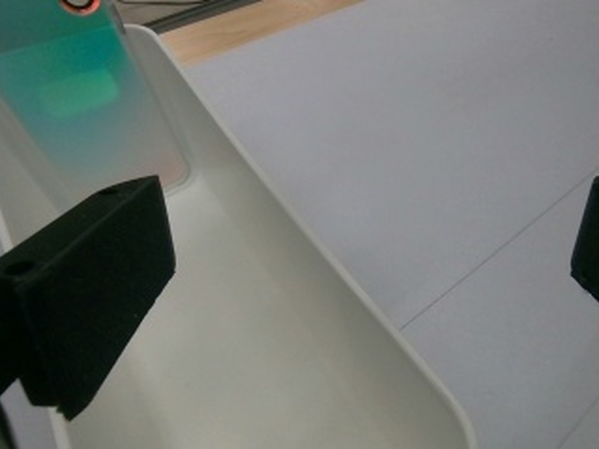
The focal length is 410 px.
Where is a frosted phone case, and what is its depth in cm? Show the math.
Position in the image: (43, 53)
Edge pixels: (6, 120), (132, 57)
Span in pixels = sqrt((132 - 6)**2 + (120 - 57)**2) = 141 px
Real span ~ 7.2 cm
Depth = focal length * real span / span in pixels = 410 * 7.2 / 141 = 20.9 cm
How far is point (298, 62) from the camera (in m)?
0.38
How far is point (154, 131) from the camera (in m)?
0.26
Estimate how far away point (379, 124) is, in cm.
33.0
